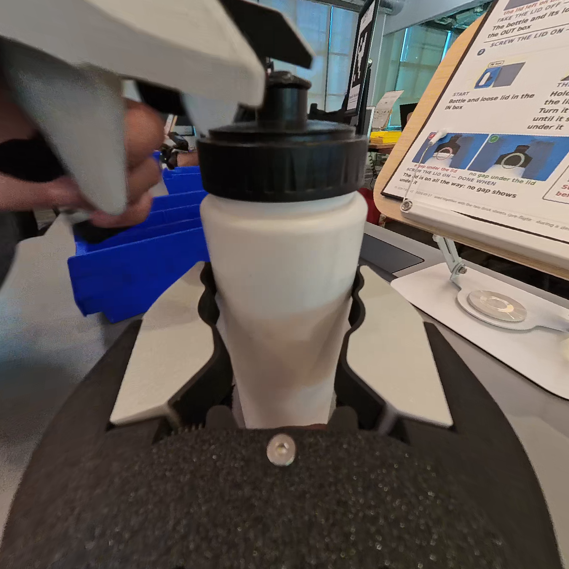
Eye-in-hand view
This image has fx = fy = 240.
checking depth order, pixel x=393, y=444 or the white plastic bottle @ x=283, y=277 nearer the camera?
pixel x=393, y=444
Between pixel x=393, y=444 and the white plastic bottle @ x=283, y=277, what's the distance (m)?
0.057
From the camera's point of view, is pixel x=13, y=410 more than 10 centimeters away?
yep
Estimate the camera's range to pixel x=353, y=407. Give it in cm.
7.1
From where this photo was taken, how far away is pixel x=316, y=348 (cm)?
11.3
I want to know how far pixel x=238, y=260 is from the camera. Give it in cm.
8.8
